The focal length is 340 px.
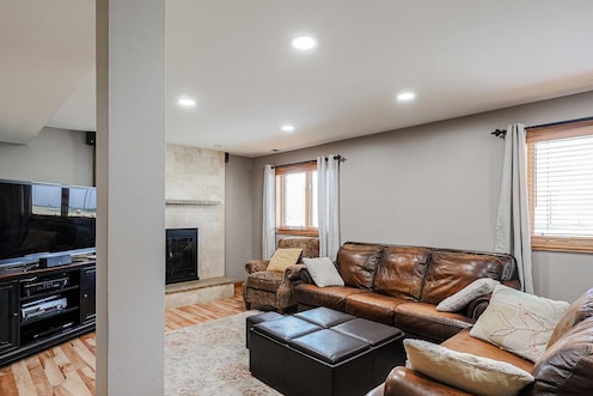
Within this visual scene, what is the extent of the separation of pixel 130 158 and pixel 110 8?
51 centimetres

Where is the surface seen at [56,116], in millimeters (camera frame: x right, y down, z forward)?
(-2582, -869, 3641)

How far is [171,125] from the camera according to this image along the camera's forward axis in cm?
407

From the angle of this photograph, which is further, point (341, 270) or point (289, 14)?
point (341, 270)

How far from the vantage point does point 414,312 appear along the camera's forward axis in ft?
10.3

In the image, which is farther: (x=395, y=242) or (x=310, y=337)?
(x=395, y=242)

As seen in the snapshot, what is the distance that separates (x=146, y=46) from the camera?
122 cm

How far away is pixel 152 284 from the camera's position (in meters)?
1.19

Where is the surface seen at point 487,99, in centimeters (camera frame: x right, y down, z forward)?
(178, -91, 329)

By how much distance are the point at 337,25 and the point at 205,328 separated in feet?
11.3

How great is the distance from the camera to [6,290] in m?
2.93

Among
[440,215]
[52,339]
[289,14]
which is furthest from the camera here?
[440,215]

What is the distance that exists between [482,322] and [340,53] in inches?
84.9

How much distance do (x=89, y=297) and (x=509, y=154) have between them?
4.71m

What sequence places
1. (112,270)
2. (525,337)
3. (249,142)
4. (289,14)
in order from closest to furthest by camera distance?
(112,270) < (289,14) < (525,337) < (249,142)

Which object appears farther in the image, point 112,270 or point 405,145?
point 405,145

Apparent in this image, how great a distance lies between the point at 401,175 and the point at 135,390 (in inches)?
153

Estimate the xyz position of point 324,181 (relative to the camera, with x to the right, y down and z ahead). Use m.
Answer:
(0.42, -0.25, 5.23)

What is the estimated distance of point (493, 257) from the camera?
11.2ft

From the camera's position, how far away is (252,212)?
258 inches

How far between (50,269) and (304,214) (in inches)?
140

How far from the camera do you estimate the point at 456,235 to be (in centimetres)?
388

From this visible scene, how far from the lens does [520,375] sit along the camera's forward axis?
48.7 inches
